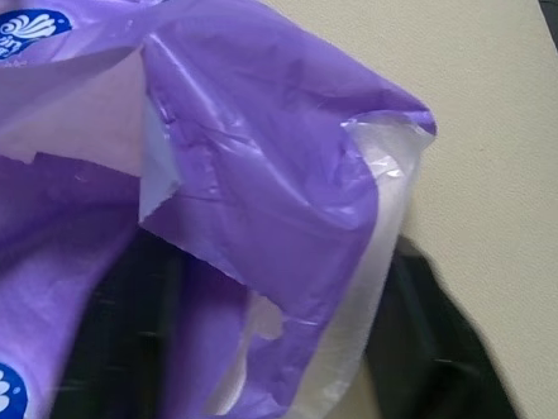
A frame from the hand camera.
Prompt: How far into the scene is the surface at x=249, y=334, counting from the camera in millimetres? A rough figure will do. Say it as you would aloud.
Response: Eighty-three millimetres.

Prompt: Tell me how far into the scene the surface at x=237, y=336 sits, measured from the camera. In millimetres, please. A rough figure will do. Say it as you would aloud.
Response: Eighty-nine millimetres.

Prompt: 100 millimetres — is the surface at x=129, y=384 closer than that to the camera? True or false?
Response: True.

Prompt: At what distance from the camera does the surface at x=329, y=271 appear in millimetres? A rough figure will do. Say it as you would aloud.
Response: Seventy millimetres.

